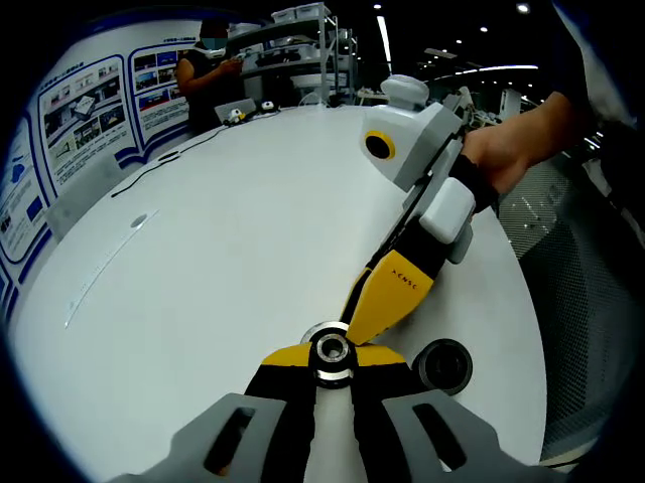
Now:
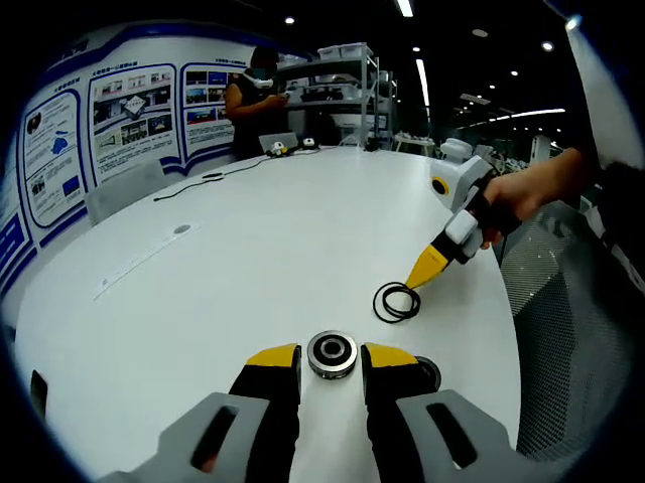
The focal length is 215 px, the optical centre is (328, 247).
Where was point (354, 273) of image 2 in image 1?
[339, 239]
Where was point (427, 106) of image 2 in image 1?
[389, 61]
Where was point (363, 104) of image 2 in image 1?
[322, 62]
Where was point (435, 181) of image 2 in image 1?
moved
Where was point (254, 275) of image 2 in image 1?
[221, 260]
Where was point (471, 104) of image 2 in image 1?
[435, 58]
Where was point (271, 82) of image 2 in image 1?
[223, 50]
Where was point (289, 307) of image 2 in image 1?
[269, 295]
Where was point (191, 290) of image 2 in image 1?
[155, 293]
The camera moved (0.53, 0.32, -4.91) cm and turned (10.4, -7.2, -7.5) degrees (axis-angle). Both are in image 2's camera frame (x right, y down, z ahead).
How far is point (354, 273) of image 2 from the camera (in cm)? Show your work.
Same point in image 1: (339, 239)
Lens distortion: small
Corrected for the turn = (339, 239) rotated by (-10.4, 7.2, 7.5) degrees = (365, 282)
Shift in x = 365 - 354 = 11 px
Pixels from centre = 365 - 328 = 37 px
Depth = (focal length * move right - pixels from centre * move ahead) / shift = (215 * 0.53 - 37 * (-4.91)) / 11 = (113.95 - (-181.67)) / 11 = 295.62 / 11 = 26.9 cm
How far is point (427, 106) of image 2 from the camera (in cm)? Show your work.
Same point in image 1: (389, 61)
Lens distortion: too large to triangulate
Estimated depth ≈ 443.3 cm
